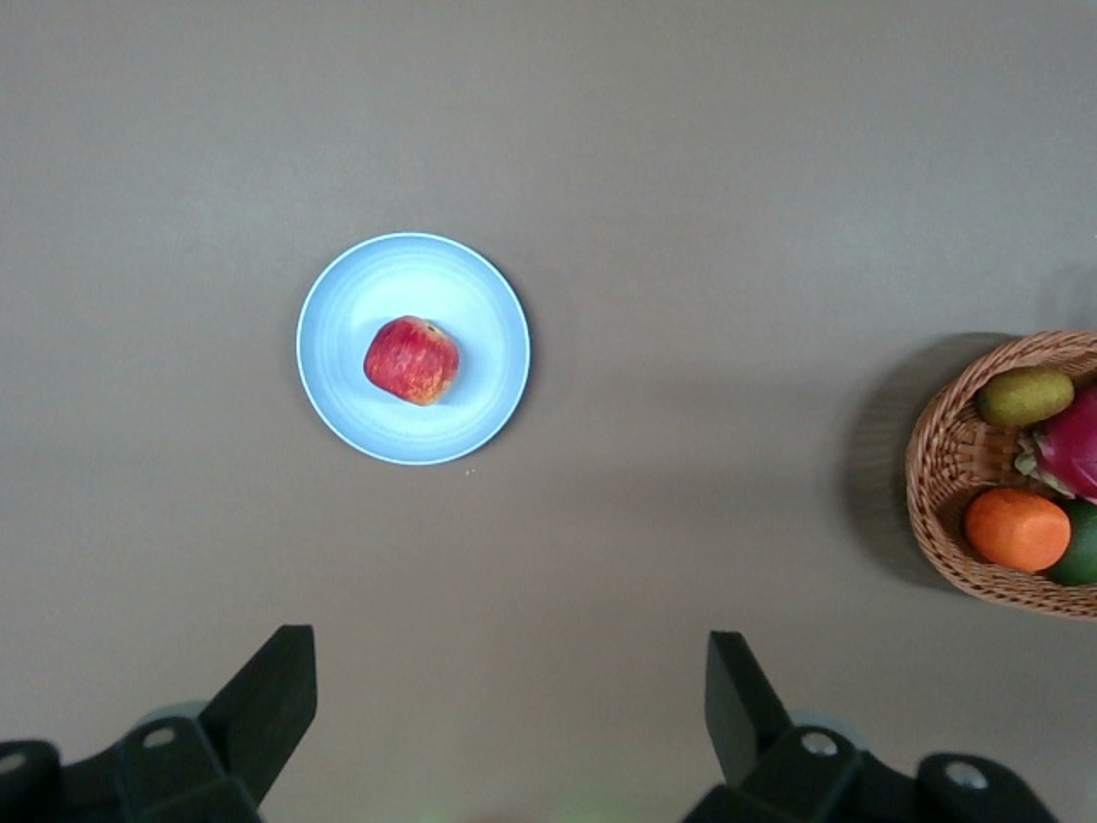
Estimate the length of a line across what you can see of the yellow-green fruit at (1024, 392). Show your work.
Real size ≈ 4.7 cm
Edges: (1016, 368), (1034, 422)
Size in pixels = √((1034 - 1016)² + (422 - 368)²) = 57 px
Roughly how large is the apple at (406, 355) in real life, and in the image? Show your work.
Real size ≈ 6.8 cm
Edges: (374, 340), (453, 379)
Size in pixels = √((453 - 374)² + (379 - 340)²) = 88 px
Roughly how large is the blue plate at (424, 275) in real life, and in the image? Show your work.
Real size ≈ 19.9 cm
Edges: (297, 348), (528, 348)
Size in pixels = 528 - 297 = 231 px
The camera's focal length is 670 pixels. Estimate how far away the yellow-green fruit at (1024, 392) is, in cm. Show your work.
Depth = focal length × real size / size in pixels = 670 × 4.7 / 57 = 55.2 cm
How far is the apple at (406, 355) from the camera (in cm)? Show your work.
Depth = focal length × real size / size in pixels = 670 × 6.8 / 88 = 51.8 cm
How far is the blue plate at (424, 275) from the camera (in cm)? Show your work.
Depth = focal length × real size / size in pixels = 670 × 19.9 / 231 = 57.7 cm
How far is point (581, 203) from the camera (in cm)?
57.2
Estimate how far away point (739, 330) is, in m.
0.60
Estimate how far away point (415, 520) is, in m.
0.62
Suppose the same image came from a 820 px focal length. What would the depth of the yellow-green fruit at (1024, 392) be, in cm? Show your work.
Depth = focal length × real size / size in pixels = 820 × 4.7 / 57 = 67.6 cm
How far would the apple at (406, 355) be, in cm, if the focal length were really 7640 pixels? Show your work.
Depth = focal length × real size / size in pixels = 7640 × 6.8 / 88 = 590.4 cm
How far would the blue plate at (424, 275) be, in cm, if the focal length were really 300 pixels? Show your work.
Depth = focal length × real size / size in pixels = 300 × 19.9 / 231 = 25.8 cm
